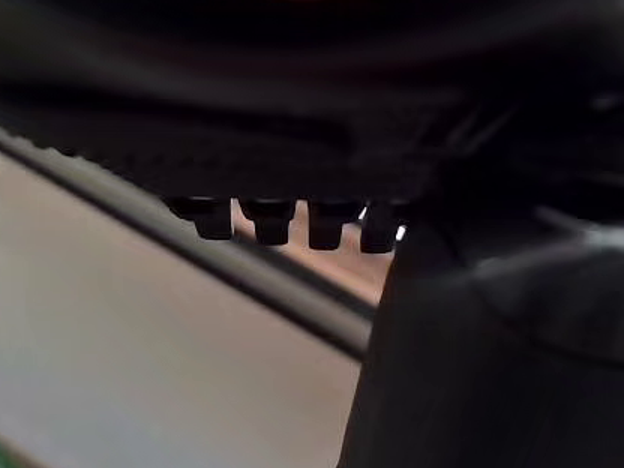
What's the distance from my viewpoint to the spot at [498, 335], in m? 0.043 m
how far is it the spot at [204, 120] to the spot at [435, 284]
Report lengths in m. 0.032 m
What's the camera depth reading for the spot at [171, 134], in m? 0.057 m
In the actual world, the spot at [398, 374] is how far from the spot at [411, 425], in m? 0.006 m
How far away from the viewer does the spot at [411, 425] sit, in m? 0.051 m
